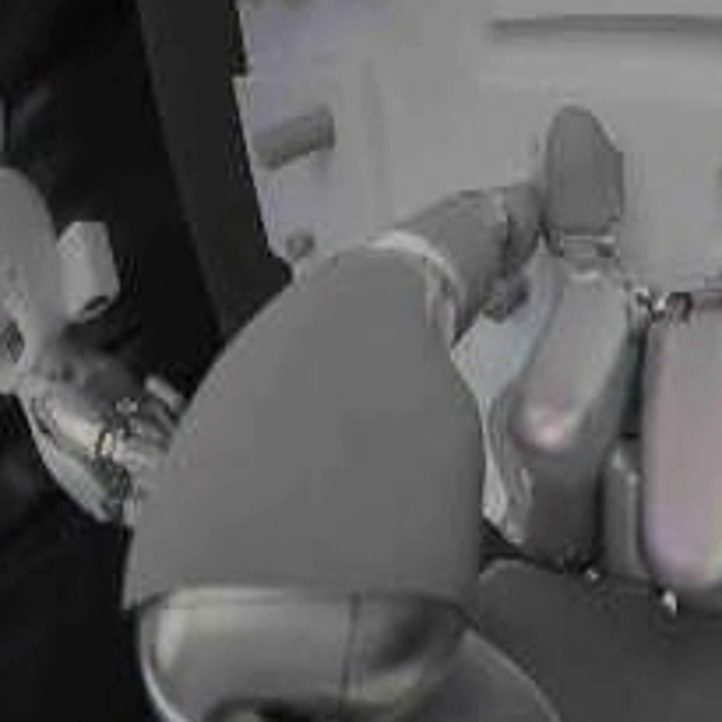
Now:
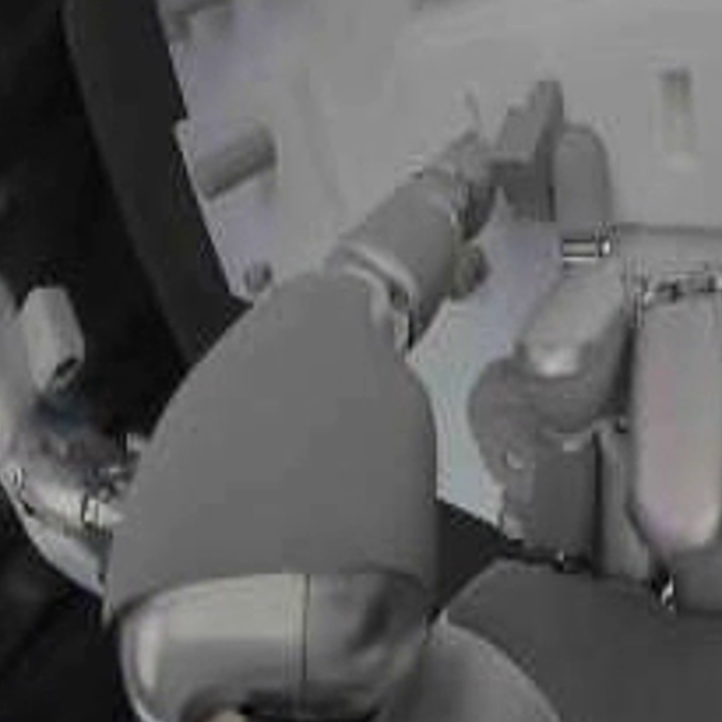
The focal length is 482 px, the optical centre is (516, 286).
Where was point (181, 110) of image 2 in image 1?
[241, 67]
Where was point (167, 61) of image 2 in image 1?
[233, 15]
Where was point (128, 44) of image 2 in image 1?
out of view
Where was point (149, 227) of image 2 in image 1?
[191, 163]
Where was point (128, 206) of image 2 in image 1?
[172, 138]
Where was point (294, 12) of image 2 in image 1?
[370, 7]
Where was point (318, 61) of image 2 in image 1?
[389, 60]
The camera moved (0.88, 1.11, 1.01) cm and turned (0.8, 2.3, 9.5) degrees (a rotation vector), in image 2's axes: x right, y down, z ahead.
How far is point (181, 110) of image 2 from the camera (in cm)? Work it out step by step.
Match in image 1: (241, 67)
Lens distortion: too large to triangulate
Estimated depth ≈ 27.7 cm
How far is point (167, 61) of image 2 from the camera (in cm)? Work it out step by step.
Match in image 1: (233, 15)
Lens distortion: too large to triangulate
Estimated depth ≈ 26.2 cm
